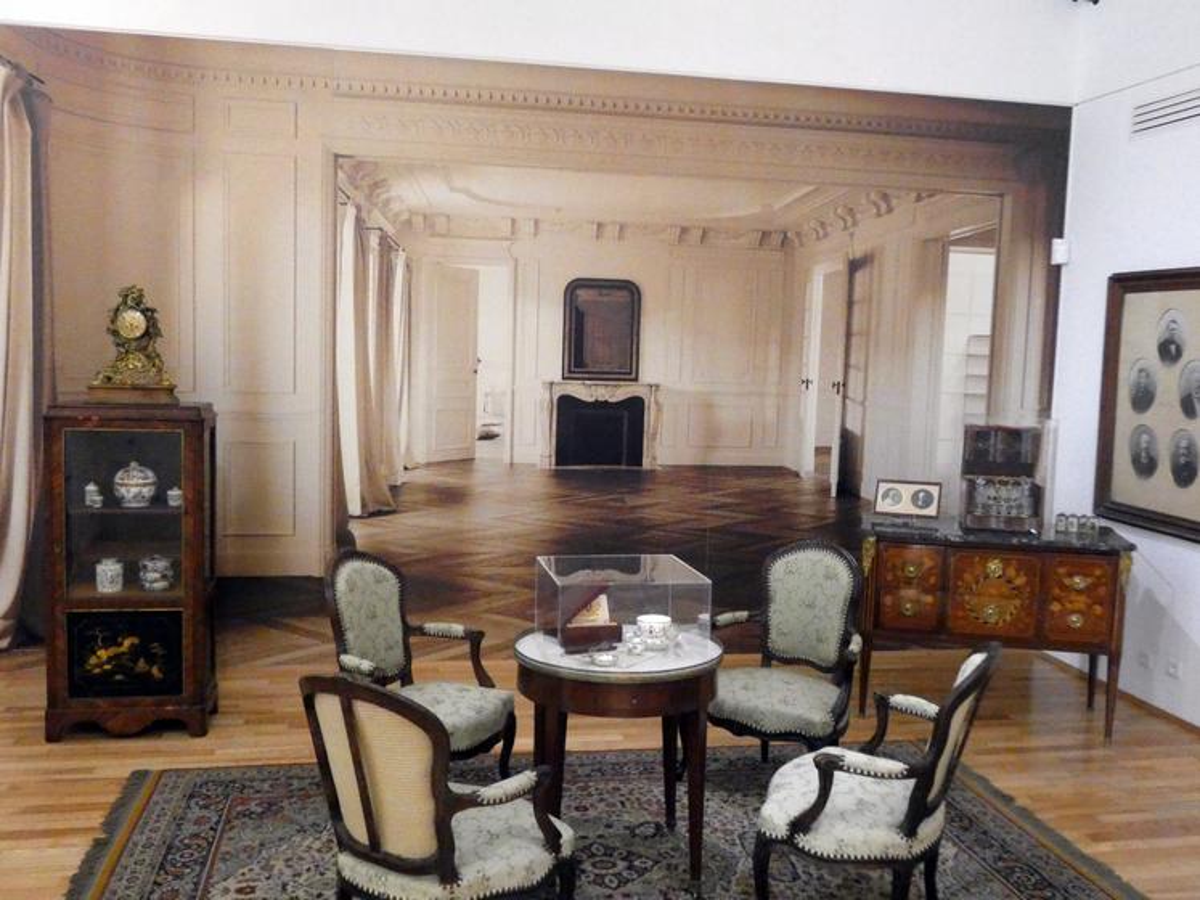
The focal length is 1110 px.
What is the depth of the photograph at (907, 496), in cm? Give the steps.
Edges: (874, 496), (940, 500)
Actual size: about 31.3 cm
Apparent size = sqrt((940 - 874)^2 + (500 - 496)^2) = 66 px
Depth = focal length * actual size / apparent size = 1110 * 31.3 / 66 = 526.4 cm
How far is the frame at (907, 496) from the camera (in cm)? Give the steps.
Edges: (874, 497), (940, 500)
Actual size: about 31.2 cm
Apparent size = sqrt((940 - 874)^2 + (500 - 497)^2) = 66 px
Depth = focal length * actual size / apparent size = 1110 * 31.2 / 66 = 524.7 cm
